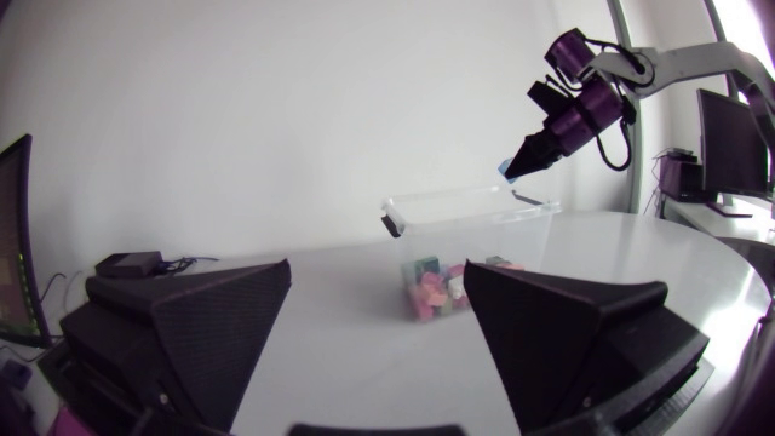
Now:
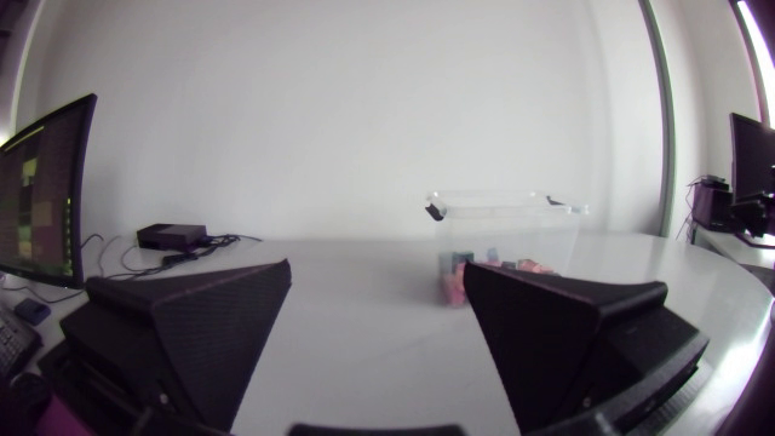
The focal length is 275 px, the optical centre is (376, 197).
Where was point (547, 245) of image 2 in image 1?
[518, 246]
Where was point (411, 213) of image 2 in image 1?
[368, 216]
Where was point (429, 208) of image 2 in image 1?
[384, 219]
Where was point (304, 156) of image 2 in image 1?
[251, 168]
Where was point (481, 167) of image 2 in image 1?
[438, 161]
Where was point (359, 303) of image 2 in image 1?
[325, 326]
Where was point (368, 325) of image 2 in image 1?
[338, 351]
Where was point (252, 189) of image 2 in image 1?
[202, 208]
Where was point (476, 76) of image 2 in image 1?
[427, 66]
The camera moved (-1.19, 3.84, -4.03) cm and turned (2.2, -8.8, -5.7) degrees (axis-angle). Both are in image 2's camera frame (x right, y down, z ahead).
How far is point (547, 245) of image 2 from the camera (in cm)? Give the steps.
In image 1: (518, 246)
Lens distortion: too large to triangulate
Depth ~ 39.7 cm
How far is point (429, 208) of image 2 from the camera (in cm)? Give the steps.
In image 1: (384, 219)
Lens distortion: small
Corrected for the turn = (384, 219) rotated by (-2.2, 8.8, 5.7) degrees = (424, 233)
Parallax in y = 233 - 208 = 25 px
Pixels from centre = 233 - 197 = 36 px
Depth = (focal length * move down - pixels from centre * move ahead) / parallax = (275 * 3.84 - 36 * (-4.03)) / 25 = (1056 - (-145.08)) / 25 = 1201.08 / 25 = 48.0 cm
